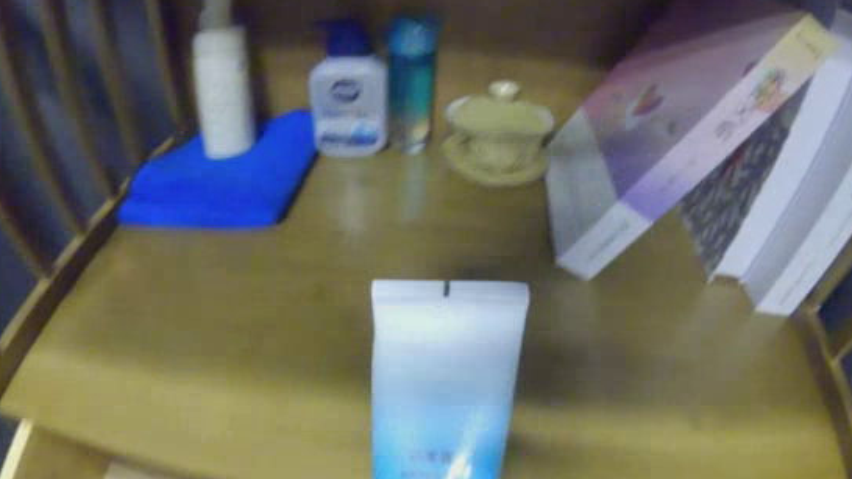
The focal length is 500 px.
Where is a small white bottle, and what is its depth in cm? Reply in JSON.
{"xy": [345, 80], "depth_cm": 32.8}
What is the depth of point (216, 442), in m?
0.206
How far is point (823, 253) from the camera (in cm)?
24.5
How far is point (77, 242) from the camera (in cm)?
27.4
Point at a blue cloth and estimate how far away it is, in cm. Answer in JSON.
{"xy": [194, 189], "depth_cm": 30.5}
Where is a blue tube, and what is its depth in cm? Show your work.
Location: (443, 322)
Edge pixels: (373, 467), (500, 467)
Apparent size = 500 - 373 = 127 px
Actual size ≈ 3.2 cm
Depth = focal length × actual size / apparent size = 500 × 3.2 / 127 = 12.6 cm
